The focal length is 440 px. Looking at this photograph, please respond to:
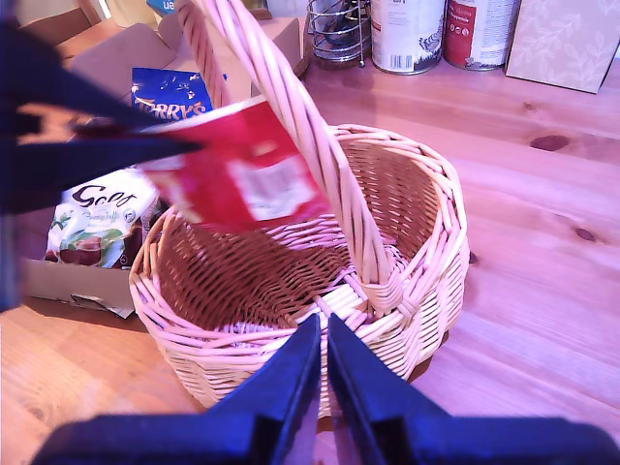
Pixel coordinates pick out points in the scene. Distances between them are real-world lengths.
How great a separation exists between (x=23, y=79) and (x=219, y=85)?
118 millimetres

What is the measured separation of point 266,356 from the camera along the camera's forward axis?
21.1cm

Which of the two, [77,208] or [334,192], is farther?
[77,208]

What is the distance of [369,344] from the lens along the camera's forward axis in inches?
8.72

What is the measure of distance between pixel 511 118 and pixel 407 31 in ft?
0.577

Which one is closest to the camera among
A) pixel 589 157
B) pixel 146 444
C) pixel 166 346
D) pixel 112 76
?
pixel 146 444

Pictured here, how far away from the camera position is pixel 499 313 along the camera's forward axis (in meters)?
0.346

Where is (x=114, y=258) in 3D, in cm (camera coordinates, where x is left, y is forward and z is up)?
(17.2, 37.6, -2.0)

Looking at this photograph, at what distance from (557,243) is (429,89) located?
285 millimetres

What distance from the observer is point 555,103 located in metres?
0.527

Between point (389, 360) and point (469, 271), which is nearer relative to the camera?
point (389, 360)

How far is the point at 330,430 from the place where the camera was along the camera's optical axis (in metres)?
0.300

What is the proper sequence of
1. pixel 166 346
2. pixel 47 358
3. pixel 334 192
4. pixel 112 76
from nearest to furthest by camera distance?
pixel 334 192, pixel 166 346, pixel 47 358, pixel 112 76

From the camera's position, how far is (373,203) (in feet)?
1.164

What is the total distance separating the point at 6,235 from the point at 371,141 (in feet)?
0.738

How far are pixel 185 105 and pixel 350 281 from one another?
256 millimetres

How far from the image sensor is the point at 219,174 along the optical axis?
222mm

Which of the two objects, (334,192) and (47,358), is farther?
(47,358)

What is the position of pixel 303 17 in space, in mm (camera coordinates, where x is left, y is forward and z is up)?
(17, 586, 289)

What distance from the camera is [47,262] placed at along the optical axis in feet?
1.175

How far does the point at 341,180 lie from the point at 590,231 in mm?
325

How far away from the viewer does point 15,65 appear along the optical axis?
16.5 centimetres

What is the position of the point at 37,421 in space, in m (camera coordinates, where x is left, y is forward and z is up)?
(0.209, 0.329, -0.140)
